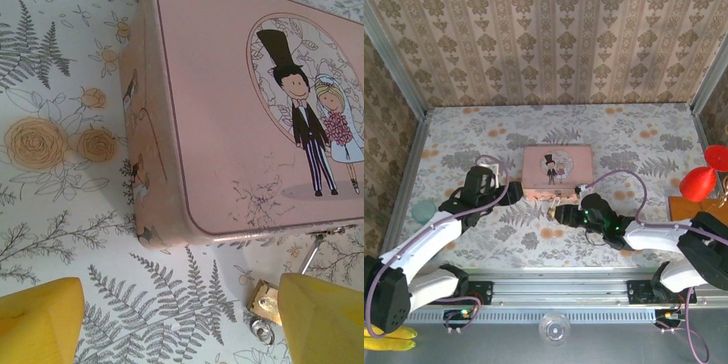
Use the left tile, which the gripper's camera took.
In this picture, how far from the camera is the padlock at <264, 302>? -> About 9.3 inches.
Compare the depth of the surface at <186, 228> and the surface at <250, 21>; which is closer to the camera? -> The surface at <186, 228>.
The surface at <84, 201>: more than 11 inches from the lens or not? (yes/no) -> No.
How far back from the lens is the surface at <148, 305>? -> About 8.0 inches.
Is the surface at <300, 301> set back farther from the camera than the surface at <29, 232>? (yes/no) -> No.
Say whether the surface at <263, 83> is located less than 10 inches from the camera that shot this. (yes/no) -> Yes.
